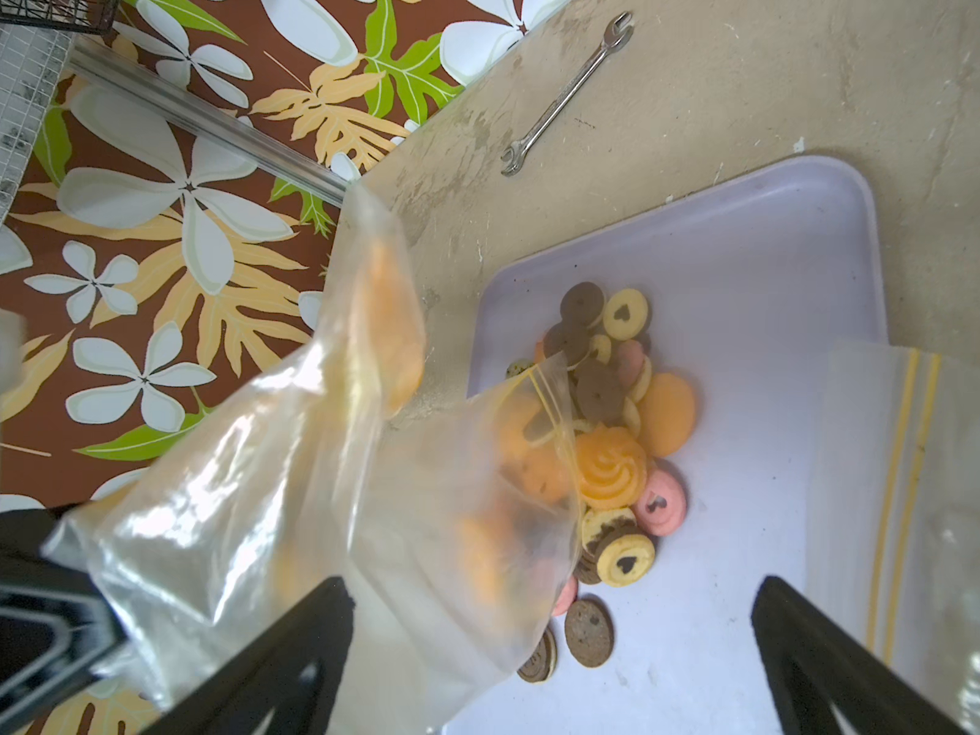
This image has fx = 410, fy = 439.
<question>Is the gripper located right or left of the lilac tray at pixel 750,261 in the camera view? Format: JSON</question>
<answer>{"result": "left"}</answer>
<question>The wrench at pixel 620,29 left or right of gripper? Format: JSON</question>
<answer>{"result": "right"}</answer>
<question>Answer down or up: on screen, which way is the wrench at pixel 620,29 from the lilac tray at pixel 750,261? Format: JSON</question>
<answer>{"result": "up"}</answer>
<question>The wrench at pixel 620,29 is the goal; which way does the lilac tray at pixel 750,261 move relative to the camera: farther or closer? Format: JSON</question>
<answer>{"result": "farther"}</answer>
